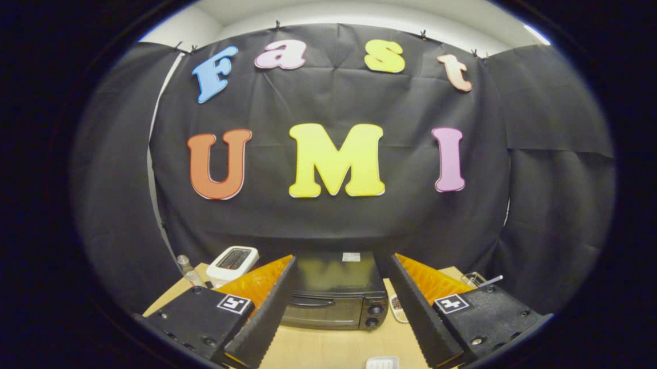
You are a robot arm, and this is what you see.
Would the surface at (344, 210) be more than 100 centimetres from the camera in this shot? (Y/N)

N

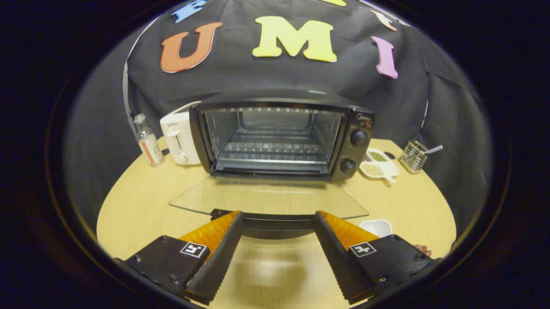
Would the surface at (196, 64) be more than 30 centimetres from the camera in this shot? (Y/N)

Y

